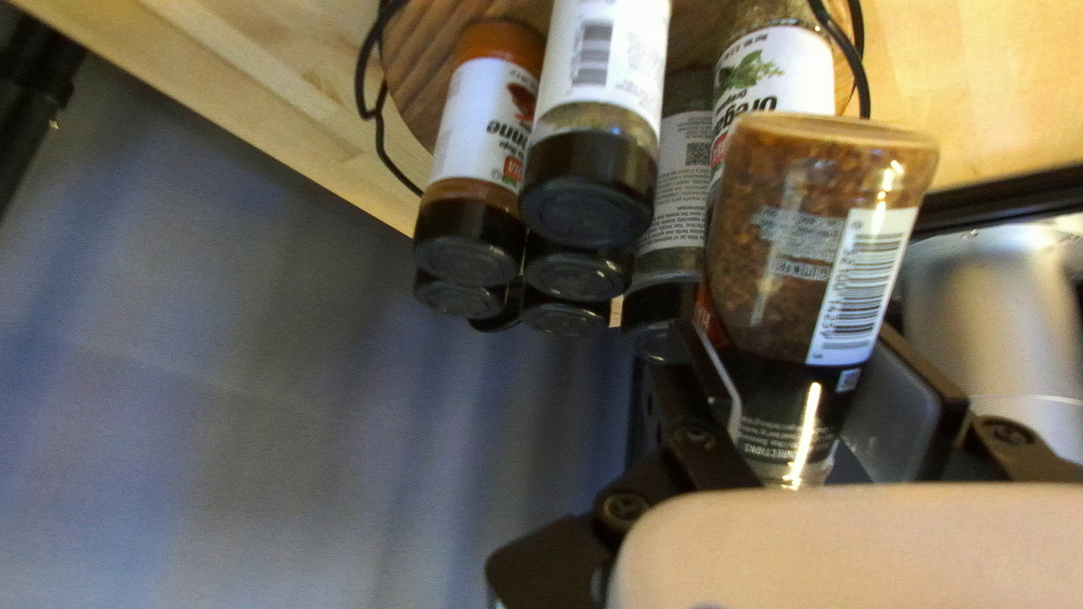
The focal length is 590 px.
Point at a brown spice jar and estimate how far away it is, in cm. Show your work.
Position in the image: (818, 166)
Endpoints: (781, 358), (839, 117)
Apparent size = sqrt((839 - 781)^2 + (358 - 117)^2) = 248 px
Physical size: about 4.9 cm
Distance from the camera = focal length * physical size / apparent size = 590 * 4.9 / 248 = 11.7 cm
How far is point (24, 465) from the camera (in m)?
0.438
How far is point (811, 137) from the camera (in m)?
0.106
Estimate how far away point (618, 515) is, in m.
0.102
